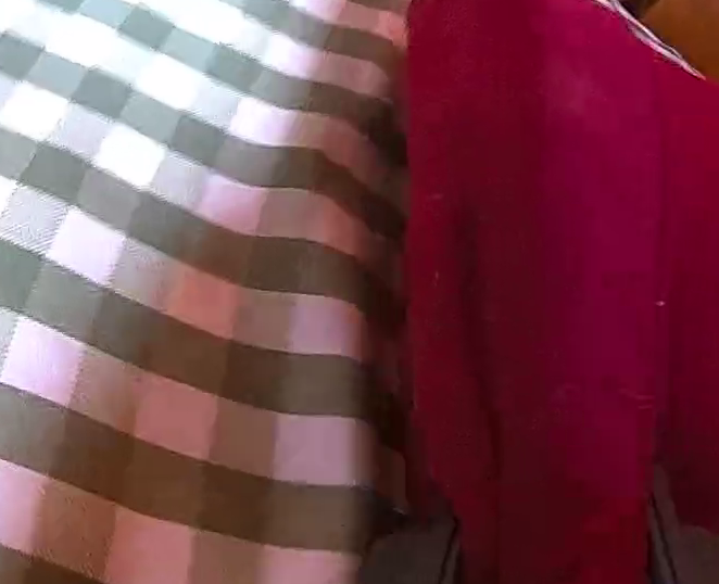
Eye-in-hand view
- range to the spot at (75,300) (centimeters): 13
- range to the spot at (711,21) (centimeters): 43
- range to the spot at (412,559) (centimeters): 9
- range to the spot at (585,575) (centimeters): 9
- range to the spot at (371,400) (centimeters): 14
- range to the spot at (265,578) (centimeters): 11
